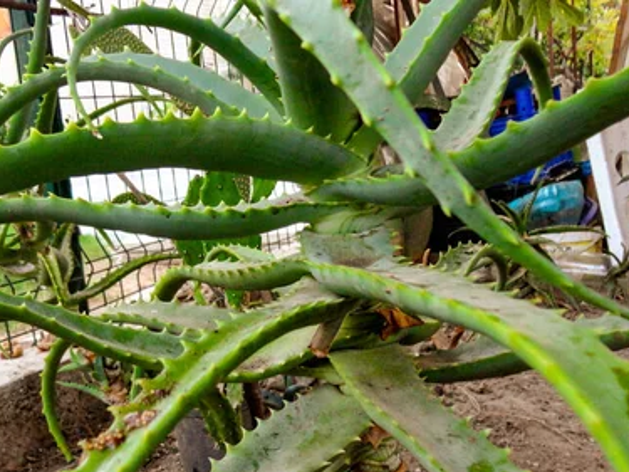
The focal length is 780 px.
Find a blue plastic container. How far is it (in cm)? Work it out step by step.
Location: (554, 204)
Endpoints: (512, 209), (584, 199)
Size in the image = √((584 - 512)² + (209 - 199)²) = 73 px
Physical size ≈ 25.6 cm
Depth = focal length × physical size / size in the image = 780 × 25.6 / 73 = 273.5 cm
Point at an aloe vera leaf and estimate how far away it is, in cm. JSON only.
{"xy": [5, 311], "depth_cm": 66.7}
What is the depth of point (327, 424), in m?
0.682
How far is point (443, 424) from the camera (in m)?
0.647
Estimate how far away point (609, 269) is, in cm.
224.6
